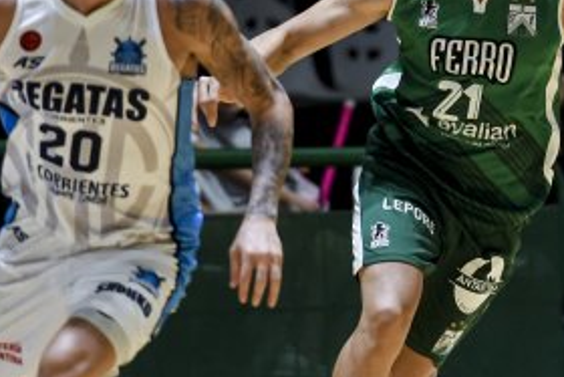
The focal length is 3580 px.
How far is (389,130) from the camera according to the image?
12.6 meters

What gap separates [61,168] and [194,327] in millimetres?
5881

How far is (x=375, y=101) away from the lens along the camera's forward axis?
42.1 feet

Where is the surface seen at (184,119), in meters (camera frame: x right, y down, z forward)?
(-0.29, -0.20, 10.64)

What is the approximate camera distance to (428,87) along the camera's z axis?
1252cm

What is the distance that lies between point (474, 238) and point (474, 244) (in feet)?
0.07

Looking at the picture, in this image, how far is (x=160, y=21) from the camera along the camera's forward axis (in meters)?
10.5

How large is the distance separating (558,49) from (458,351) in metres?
4.50

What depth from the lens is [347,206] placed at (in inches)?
692

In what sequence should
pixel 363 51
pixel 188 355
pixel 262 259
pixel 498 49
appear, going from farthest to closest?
pixel 363 51, pixel 188 355, pixel 498 49, pixel 262 259

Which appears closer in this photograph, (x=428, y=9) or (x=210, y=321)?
(x=428, y=9)

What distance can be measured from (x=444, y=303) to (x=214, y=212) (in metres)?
3.81

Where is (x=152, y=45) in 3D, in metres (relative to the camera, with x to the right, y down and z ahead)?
(-0.38, -0.42, 10.44)

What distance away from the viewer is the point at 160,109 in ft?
34.5

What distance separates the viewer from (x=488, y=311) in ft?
55.6

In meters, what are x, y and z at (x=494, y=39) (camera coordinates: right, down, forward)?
(0.74, -0.52, 12.45)

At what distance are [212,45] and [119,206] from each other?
1.79 ft

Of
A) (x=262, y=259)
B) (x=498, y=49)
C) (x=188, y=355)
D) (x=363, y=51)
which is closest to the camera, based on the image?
(x=262, y=259)

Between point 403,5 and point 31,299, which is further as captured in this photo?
point 403,5

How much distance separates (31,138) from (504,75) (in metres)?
2.47

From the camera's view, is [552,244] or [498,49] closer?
[498,49]

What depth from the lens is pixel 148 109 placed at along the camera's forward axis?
34.3 feet

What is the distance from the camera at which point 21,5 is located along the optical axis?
34.4 ft
